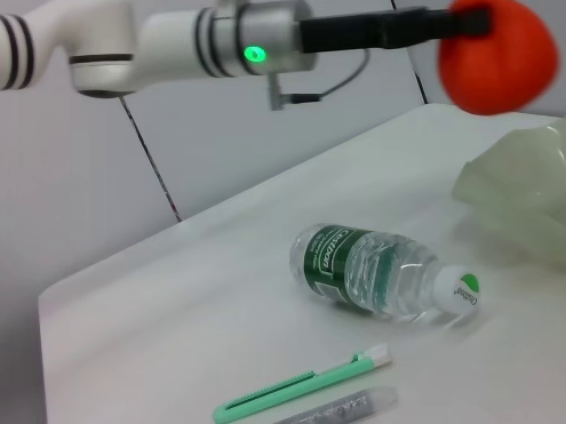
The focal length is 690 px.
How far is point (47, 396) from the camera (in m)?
0.597
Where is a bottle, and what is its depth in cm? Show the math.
Position in the image: (379, 272)
Opposite edges: (378, 313), (391, 234)
Apparent size = √((391 - 378)² + (313 - 234)²) = 80 px
Actual size ≈ 5.9 cm
Distance = focal length · actual size / apparent size = 690 · 5.9 / 80 = 50.9 cm
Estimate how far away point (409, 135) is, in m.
0.949
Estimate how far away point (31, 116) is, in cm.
85.2
